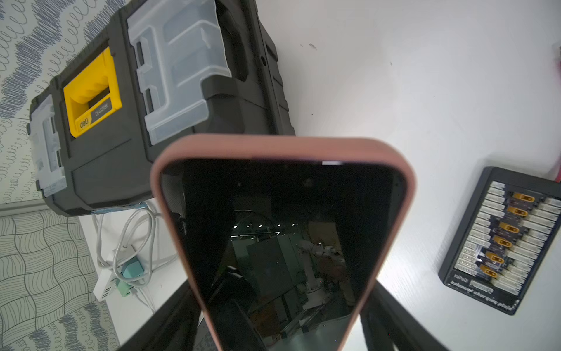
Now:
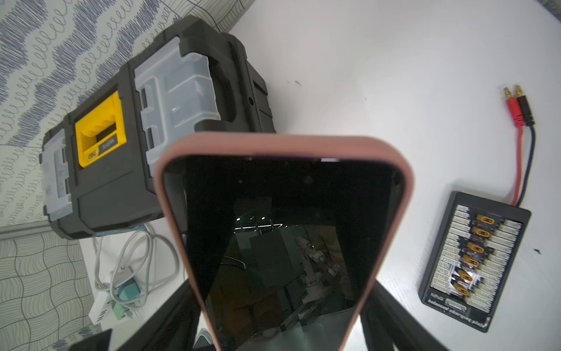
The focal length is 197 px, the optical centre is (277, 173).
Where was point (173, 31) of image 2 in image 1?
out of view
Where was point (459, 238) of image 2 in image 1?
[491, 217]
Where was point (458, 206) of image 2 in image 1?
[493, 183]
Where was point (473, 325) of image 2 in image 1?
[499, 308]
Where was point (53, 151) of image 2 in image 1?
[41, 120]
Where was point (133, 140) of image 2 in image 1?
[130, 104]
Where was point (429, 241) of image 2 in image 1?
[455, 221]
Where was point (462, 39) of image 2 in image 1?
out of view
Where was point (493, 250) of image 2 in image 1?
[529, 230]
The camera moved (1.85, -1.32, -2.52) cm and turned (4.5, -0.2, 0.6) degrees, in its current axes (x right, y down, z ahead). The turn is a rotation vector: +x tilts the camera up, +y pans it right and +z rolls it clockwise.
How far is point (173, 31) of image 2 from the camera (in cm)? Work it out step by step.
In image 1: out of view, so can't triangulate
Depth ≈ 22.1 cm
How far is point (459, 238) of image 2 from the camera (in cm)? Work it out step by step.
In image 1: (491, 217)
Lens distortion: small
With the camera's turn undone = (491, 217) rotated by (-4.5, 0.2, -0.6) degrees = (497, 231)
Shift in x = 497 − 459 = 38 px
Pixels from centre = 497 − 277 = 220 px
Depth = (focal length × move right − pixels from centre × move ahead) ÷ shift = (197 × 1.85 − 220 × (-2.52)) ÷ 38 = (364.45 − (-554.4)) ÷ 38 = 918.85 ÷ 38 = 24.2 cm
